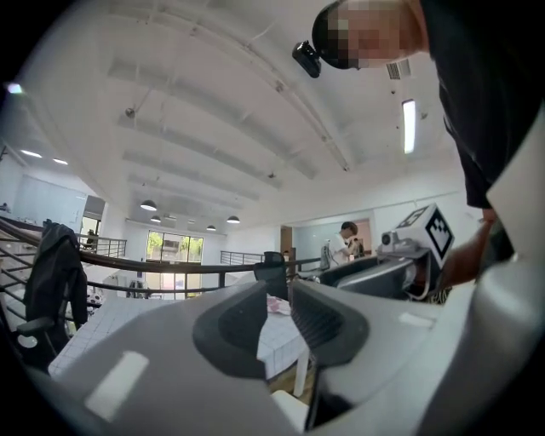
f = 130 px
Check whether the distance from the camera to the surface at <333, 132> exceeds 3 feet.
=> Yes
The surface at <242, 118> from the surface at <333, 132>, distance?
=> ~6.1 feet
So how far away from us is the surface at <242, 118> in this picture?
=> ~7.1 feet
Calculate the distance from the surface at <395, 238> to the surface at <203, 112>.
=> ~10.2 feet
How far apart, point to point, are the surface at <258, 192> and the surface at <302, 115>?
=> ~11.7 feet
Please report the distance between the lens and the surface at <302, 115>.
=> ~6.1 feet
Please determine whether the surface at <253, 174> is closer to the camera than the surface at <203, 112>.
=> No
